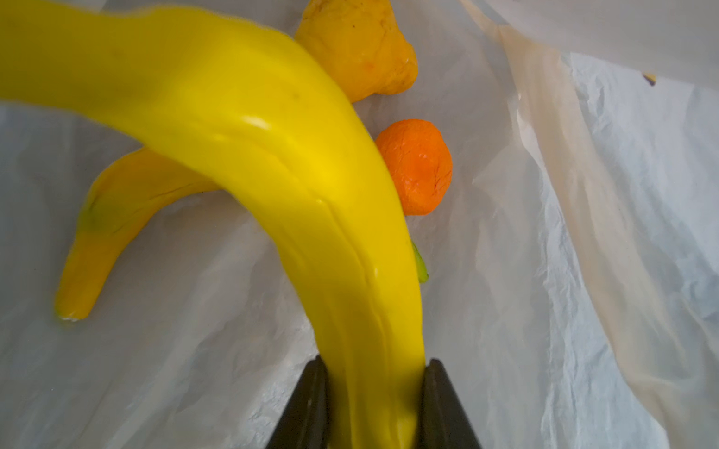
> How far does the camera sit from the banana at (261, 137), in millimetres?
52
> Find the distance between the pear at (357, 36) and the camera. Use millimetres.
152
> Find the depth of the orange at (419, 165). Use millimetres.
176
